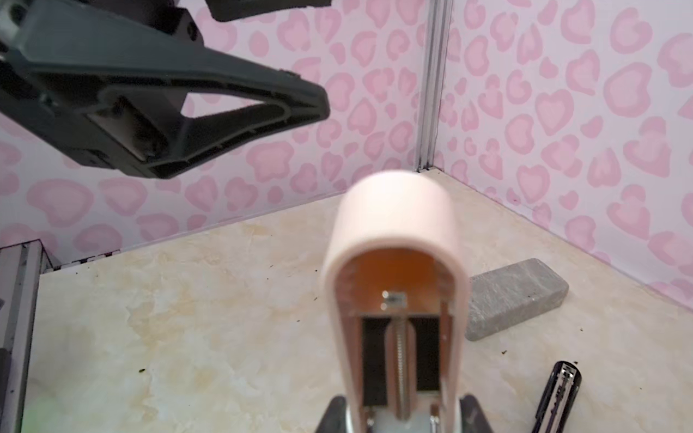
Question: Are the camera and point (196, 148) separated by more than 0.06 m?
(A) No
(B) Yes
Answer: B

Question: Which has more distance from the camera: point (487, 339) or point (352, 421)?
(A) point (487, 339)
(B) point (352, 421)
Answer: A

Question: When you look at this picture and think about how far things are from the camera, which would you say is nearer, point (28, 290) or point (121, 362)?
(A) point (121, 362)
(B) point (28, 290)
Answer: A

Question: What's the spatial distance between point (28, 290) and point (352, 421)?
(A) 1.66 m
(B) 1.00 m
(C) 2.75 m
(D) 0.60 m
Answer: D

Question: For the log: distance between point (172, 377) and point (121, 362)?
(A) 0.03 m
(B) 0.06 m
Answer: B

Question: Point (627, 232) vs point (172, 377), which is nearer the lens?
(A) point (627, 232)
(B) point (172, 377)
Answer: B

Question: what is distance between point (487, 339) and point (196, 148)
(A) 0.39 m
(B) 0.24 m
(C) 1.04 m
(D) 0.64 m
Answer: A

